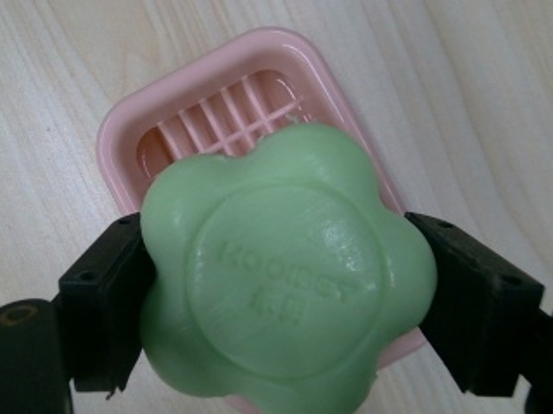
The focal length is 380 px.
Q1. distance camera the pink slatted soap dish at (222, 112)
A: 142 mm B: 287 mm C: 580 mm
A1. A

Q2. Would you say the green flower-shaped soap at (286, 278) is behind point (538, 269), depth-wise, from the camera's view?
A: No B: Yes
A2. A

Q3. camera to point (149, 30) distance pls
A: 156 mm B: 47 mm C: 26 mm D: 86 mm
A3. A

Q4. From the camera's point of view, is point (254, 178) more than 40 mm away?
A: Yes B: No
A4. A

Q5. Could you figure out which of point (182, 263) and point (220, 30) is farther away?
A: point (182, 263) B: point (220, 30)
A5. B

Q6. From where this photo was taken, how far away is point (424, 59)?
A: 80 mm B: 39 mm C: 163 mm
A6. C

